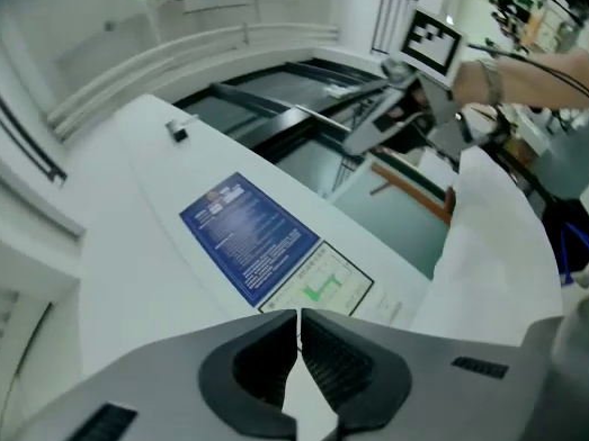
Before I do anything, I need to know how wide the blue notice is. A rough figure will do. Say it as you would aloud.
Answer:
Two hundred ninety millimetres
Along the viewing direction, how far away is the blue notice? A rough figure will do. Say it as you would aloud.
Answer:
Five hundred forty-six millimetres
